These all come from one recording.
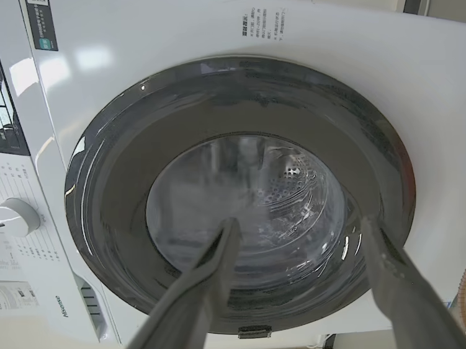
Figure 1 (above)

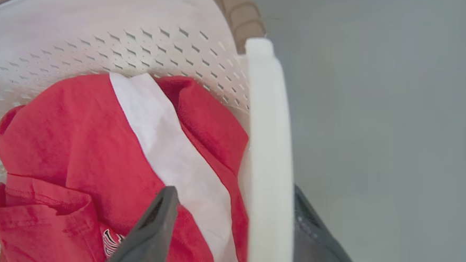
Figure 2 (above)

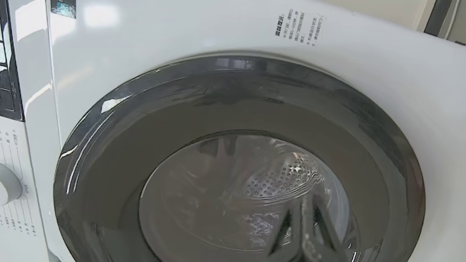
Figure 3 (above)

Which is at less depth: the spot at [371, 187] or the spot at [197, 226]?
The spot at [371, 187].
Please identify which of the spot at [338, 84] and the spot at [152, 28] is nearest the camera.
The spot at [338, 84].
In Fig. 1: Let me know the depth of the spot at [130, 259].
497 mm.
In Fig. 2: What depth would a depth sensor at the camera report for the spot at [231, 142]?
196 mm.
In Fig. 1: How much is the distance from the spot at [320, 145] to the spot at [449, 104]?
194 mm.
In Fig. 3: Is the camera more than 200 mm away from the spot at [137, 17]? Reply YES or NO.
YES.
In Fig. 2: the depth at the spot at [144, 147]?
185 mm.
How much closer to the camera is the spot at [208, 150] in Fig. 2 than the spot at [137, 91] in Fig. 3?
151 mm.
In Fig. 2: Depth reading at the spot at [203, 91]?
198 mm.
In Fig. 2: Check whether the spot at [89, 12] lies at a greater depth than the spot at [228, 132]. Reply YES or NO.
NO.
